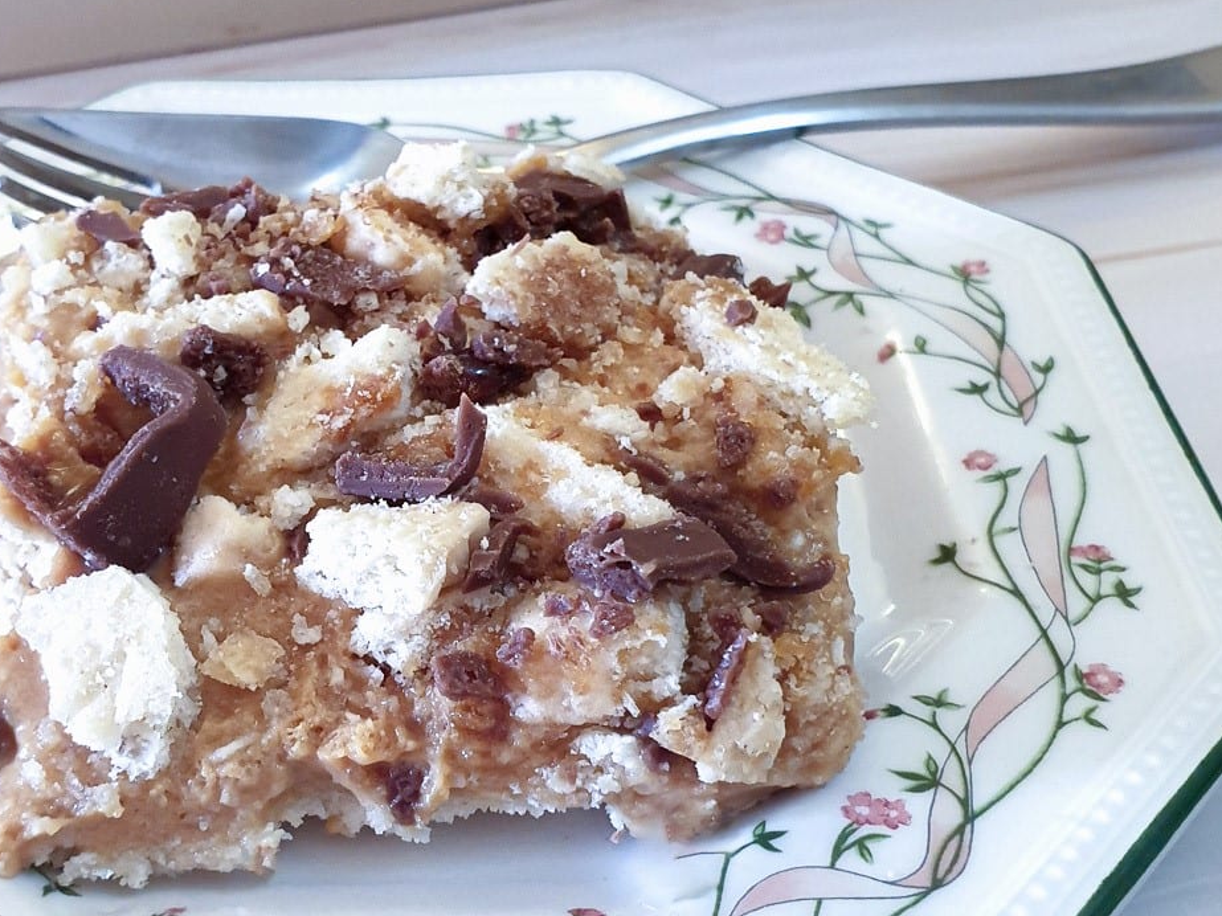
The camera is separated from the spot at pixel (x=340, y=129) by 33.3 cm.
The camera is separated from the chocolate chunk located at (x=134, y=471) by 25.5 cm.
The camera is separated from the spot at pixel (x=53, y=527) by 25.4 cm.
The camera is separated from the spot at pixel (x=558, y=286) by 27.7 cm.
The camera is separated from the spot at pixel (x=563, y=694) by 24.4 cm.
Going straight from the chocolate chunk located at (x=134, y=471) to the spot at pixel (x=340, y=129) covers 9.3 cm.
